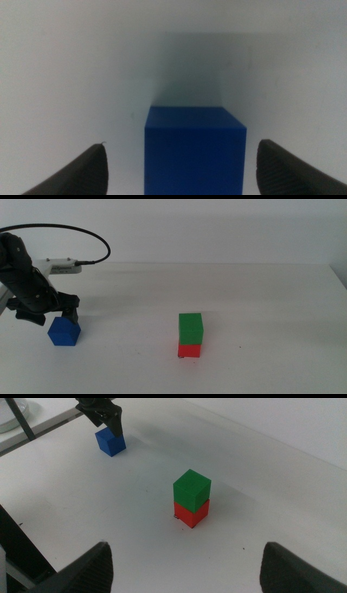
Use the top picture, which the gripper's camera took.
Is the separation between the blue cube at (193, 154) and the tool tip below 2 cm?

yes

